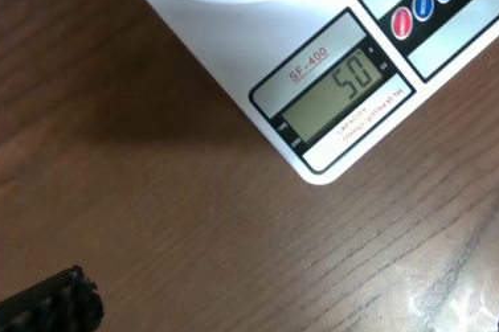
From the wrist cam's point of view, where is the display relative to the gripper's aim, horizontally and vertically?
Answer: Right 2.4 centimeters and up 0.8 centimeters.
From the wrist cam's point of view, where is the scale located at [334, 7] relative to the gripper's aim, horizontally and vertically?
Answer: Right 1.5 centimeters and up 4.1 centimeters.
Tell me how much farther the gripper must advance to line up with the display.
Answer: Approx. 13.9 centimeters.
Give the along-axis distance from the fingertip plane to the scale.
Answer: Approx. 15.1 centimeters.
